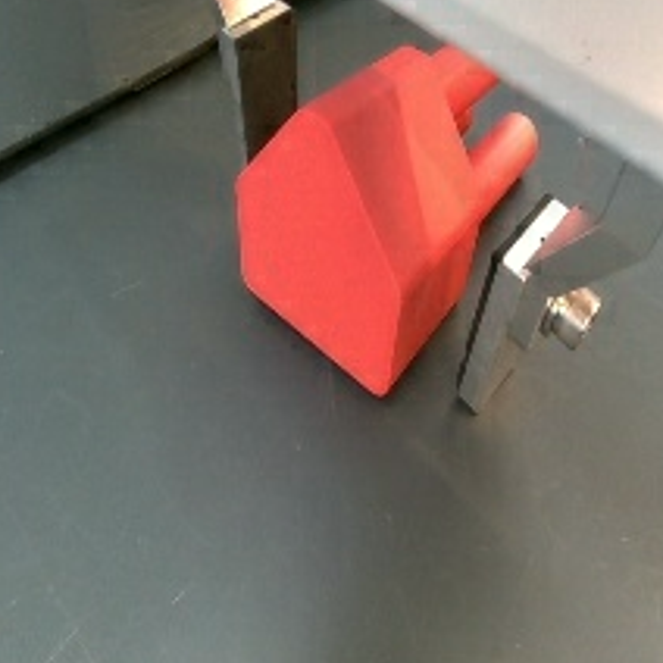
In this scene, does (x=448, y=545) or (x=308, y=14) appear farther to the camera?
(x=308, y=14)

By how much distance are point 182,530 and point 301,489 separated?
0.03 m

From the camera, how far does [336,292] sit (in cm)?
12.0

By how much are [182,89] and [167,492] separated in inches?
5.90

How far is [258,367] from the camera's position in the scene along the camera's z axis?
0.446 ft

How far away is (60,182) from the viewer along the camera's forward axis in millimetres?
181

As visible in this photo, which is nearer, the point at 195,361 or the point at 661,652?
the point at 661,652

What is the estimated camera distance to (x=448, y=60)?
0.14 m

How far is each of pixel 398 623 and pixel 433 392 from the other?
4.8 centimetres

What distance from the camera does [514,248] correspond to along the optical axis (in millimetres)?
111

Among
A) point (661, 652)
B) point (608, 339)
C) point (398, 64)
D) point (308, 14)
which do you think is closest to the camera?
point (661, 652)

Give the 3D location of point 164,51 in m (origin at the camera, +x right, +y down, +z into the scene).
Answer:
(-0.071, -0.090, 0.211)

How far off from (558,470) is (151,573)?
9.7 cm

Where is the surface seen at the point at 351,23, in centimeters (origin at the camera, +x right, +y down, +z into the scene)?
(1.0, -11.7, 25.2)

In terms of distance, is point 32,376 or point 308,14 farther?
point 308,14

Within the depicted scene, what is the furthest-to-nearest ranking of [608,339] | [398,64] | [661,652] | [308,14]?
[308,14], [608,339], [398,64], [661,652]

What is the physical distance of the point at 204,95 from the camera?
8.42 inches

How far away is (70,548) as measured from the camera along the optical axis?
109 mm

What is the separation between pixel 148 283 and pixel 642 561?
0.472 feet

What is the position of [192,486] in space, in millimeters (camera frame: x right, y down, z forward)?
(-34, 28, 117)

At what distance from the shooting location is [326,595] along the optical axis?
0.341ft

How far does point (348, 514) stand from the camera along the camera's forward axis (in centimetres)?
11.3

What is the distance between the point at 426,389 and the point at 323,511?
39 mm
